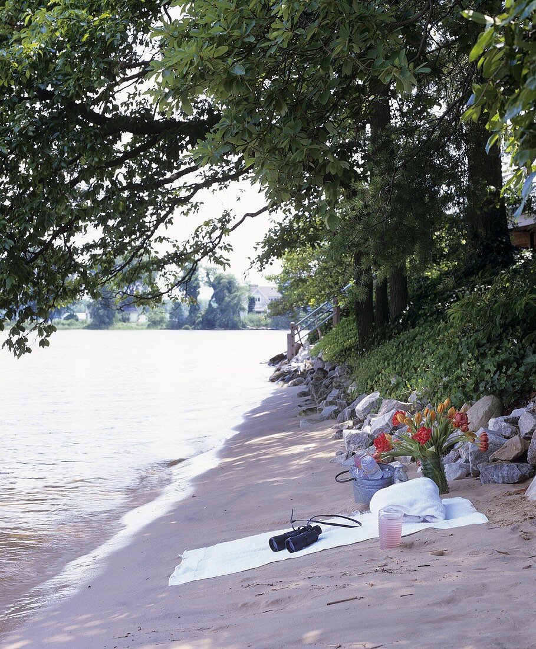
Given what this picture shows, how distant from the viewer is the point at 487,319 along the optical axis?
24.3 feet

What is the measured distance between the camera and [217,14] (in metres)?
4.38

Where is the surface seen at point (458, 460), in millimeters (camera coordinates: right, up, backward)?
(1835, -1310, -5922)

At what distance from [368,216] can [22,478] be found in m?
6.92

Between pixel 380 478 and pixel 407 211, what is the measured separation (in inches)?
156

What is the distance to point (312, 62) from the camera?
4.91 m

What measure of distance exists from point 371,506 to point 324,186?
2.65m

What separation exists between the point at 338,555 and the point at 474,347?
3975 millimetres

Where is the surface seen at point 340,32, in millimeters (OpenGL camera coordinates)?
(499, 2011, -4230)

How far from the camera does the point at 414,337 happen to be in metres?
11.3

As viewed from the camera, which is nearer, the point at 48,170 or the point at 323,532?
the point at 323,532

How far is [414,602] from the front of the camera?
9.99 feet

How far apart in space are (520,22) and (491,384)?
17.1 ft

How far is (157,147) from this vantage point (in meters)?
10.1

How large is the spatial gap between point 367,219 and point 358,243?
0.33 m

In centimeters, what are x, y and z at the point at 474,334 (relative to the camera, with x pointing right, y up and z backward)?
(254, -12, -755)

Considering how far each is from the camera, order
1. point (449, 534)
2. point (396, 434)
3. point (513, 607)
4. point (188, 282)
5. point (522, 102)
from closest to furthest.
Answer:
point (522, 102) → point (513, 607) → point (449, 534) → point (396, 434) → point (188, 282)

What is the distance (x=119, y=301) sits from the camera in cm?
1259

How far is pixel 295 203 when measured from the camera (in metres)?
6.79

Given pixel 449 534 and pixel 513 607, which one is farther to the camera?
pixel 449 534

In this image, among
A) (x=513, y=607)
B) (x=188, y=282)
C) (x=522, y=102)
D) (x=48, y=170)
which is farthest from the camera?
(x=188, y=282)

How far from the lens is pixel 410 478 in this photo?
241 inches

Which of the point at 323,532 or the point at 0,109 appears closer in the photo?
the point at 323,532
